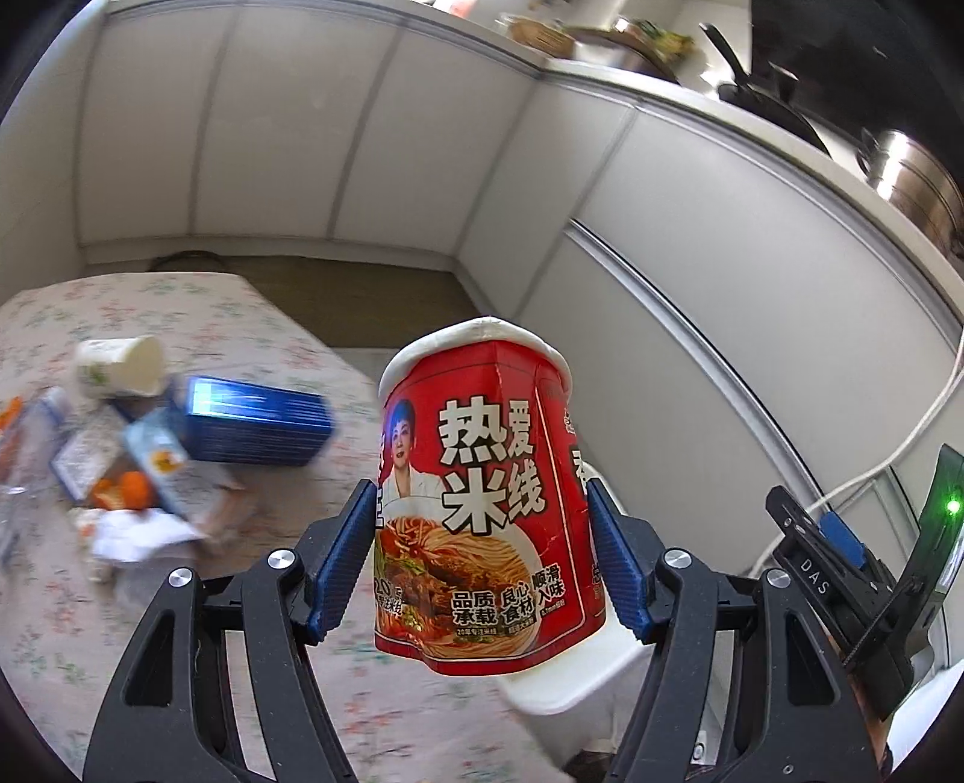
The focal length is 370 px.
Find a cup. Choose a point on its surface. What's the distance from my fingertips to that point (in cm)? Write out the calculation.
Where the fingertips would meet: at (482, 491), depth ≈ 13.1 cm
Cup: at (487, 574), depth ≈ 8.0 cm
Forward = object depth - fingertip depth = 8.0 - 13.1 = -5.1 cm
Right of the fingertips ≈ 0.1 cm
Down from the fingertips ≈ 0.7 cm
Straight-line distance = sqrt(forward^2 + right^2 + down^2) = sqrt((-5.1)^2 + 0.1^2 + 0.7^2) = 5.1 cm
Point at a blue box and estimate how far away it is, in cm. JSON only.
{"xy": [222, 420], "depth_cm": 20.0}
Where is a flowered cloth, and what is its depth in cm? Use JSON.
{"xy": [440, 711], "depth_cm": 18.6}
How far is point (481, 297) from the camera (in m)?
1.040
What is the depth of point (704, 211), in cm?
46.5
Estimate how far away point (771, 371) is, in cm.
40.4
